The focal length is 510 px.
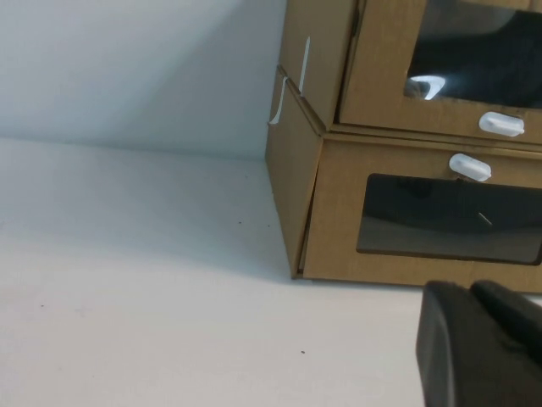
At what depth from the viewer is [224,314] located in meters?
0.42

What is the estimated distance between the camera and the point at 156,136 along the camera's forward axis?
2.514 feet

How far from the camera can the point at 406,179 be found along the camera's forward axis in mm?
449

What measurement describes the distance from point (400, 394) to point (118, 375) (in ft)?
0.64

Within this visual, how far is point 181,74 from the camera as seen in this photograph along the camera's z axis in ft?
2.40

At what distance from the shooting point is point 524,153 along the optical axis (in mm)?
435

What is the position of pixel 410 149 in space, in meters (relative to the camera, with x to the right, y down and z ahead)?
(0.120, -0.049, 0.433)

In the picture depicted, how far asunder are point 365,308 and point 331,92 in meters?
0.19

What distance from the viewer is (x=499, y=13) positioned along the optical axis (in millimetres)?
397

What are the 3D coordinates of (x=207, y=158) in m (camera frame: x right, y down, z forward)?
(-0.090, -0.075, 0.770)

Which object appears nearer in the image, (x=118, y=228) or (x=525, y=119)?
(x=525, y=119)

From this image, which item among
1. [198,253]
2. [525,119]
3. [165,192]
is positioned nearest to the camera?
[525,119]

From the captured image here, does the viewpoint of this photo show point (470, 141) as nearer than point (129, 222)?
Yes

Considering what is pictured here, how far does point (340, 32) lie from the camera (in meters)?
0.41

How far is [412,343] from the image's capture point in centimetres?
41.7

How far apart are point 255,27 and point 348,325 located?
45.8 centimetres

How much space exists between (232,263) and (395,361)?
17.9cm

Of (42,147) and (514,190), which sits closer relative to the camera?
(514,190)

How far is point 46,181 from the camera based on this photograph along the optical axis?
62.5cm

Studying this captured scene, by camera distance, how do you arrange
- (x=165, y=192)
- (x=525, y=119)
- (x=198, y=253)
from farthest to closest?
(x=165, y=192) > (x=198, y=253) > (x=525, y=119)

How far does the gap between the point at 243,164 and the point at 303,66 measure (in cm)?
24.9

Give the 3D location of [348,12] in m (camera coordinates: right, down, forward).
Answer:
(0.061, -0.148, 0.391)

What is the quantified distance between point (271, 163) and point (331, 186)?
26.4 cm
